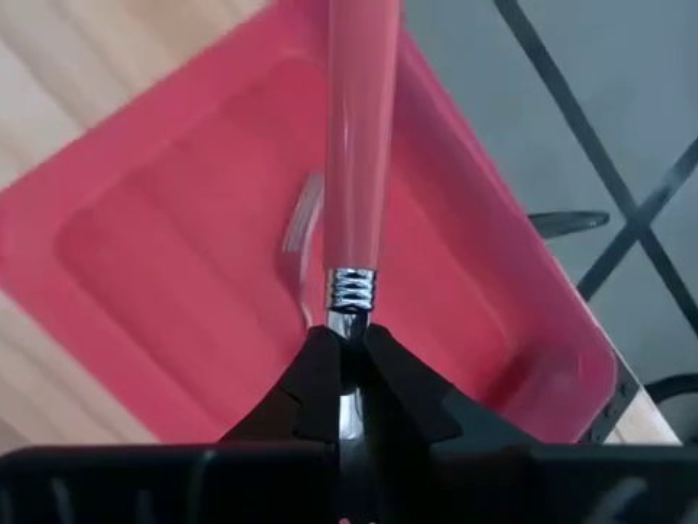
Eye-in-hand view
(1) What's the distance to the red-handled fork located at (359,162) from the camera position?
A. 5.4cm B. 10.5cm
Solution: B
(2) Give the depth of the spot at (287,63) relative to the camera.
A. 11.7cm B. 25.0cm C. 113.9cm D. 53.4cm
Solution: B
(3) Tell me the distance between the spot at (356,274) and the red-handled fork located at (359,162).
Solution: 2.5cm
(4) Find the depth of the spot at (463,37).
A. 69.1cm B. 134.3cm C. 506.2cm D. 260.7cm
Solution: B
